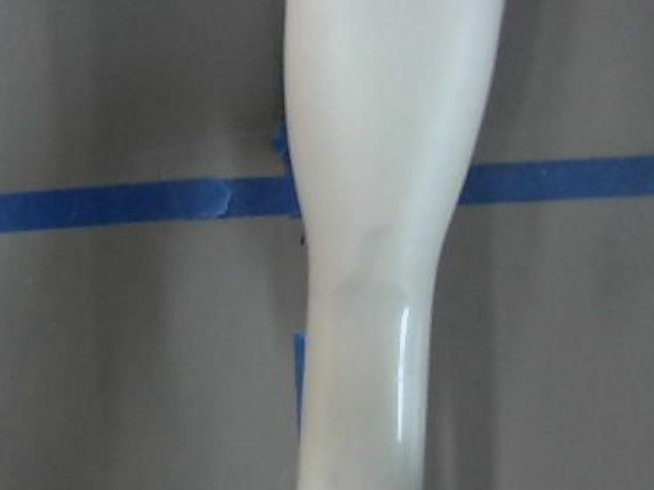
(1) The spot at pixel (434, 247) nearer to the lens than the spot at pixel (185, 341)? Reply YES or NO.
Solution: YES
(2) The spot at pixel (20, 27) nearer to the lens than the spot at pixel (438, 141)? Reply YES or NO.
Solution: NO
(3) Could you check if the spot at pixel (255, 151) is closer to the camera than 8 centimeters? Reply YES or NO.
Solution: NO
